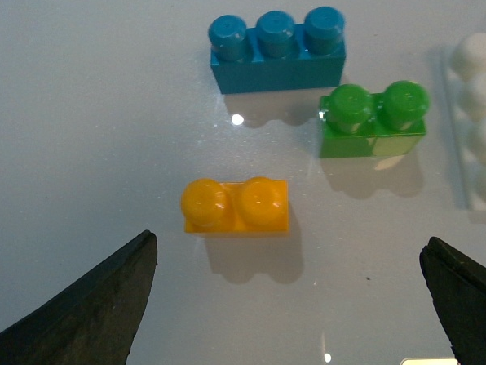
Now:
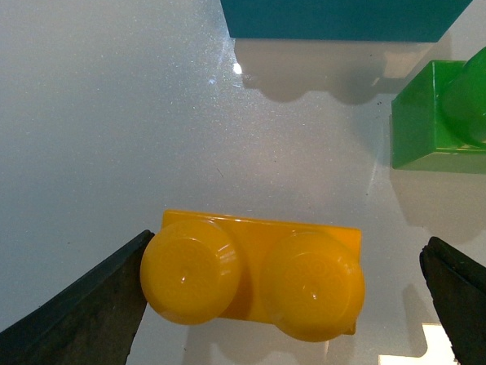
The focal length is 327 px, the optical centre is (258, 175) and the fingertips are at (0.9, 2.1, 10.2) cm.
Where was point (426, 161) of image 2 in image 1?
[328, 149]
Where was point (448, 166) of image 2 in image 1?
[342, 151]
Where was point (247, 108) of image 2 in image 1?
[233, 133]
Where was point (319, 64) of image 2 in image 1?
[274, 105]
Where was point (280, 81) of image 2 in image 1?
[252, 116]
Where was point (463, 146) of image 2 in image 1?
[338, 136]
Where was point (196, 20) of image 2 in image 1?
[200, 87]
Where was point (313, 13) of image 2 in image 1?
[266, 77]
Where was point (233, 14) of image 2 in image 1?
[222, 82]
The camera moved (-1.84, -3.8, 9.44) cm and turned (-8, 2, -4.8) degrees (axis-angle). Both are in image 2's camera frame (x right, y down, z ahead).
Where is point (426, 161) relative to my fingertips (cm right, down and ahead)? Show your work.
Match in image 1: (328, 149)
Lens distortion: small
Corrected for the turn = (328, 149) rotated by (8, -2, 4.8) degrees = (321, 108)
Shift in x = 321 - 426 = -105 px
Pixels from centre = 321 - 258 = 63 px
Depth = (focal length * move right - pixels from centre * move ahead) / shift = (327 * (-1.84) - 63 * 9.44) / (-105) = (-601.68 - 594.72) / (-105) = -1196.4 / (-105) = 11.4 cm
Right of the camera = (x - centre x) * depth / focal length = (426 - 258) * 11.4 / 327 = 5.9 cm
Down from the camera = (y - centre y) * depth / focal length = (161 - 175) * 11.4 / 327 = -0.5 cm
Offset = (right, down, depth) - fingertips = (5.9, -0.5, 11.4) - (0.9, 2.1, 10.2) = (5.0, -2.6, 1.2) cm
Between the fingers? no
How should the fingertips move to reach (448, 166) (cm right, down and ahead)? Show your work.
Match in image 1: (342, 151)
Lens distortion: small
Corrected for the turn = (342, 151) rotated by (8, -2, 4.8) degrees = (335, 112)
Shift in x = 335 - 448 = -113 px
Pixels from centre = 335 - 258 = 77 px
Depth = (focal length * move right - pixels from centre * move ahead) / shift = (327 * (-1.84) - 77 * 9.44) / (-113) = (-601.68 - 726.88) / (-113) = -1328.56 / (-113) = 11.8 cm
Right of the camera: about 7.0 cm
Down from the camera: about -0.4 cm
Offset = (right, down, depth) - fingertips = (7.0, -0.4, 11.8) - (0.9, 2.1, 10.2) = (6.1, -2.5, 1.6) cm
Between the fingers? no
